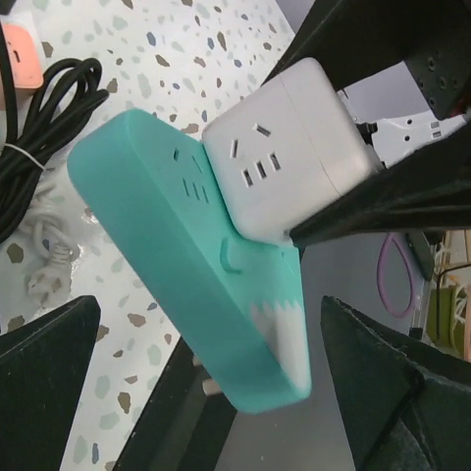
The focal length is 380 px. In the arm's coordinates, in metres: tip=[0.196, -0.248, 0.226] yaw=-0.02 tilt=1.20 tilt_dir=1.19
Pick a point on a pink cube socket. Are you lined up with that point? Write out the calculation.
Pink cube socket: pixel (23, 53)
Spot straight below the gripper: (207, 301)
Error right in the image ≈ -0.045 m
Error up in the image ≈ 0.169 m
Image right, in the arm's axes = (cos(yaw), sin(yaw)) = (cos(-0.02), sin(-0.02)) = (1.000, -0.020)
Image up, in the arm's axes = (-sin(yaw), cos(yaw)) = (0.020, 1.000)
Move = error right · image right + error up · image up = -0.045 · (1.000, -0.020) + 0.169 · (0.020, 1.000) = (-0.042, 0.170) m
Target = tip + move = (0.196, -0.248) + (-0.042, 0.170) = (0.154, -0.078) m
Distance to move = √((-0.042)² + 0.170²) = 0.175 m
Lined up (within 0.02 m)? 0.175 ≥ 0.02, so no
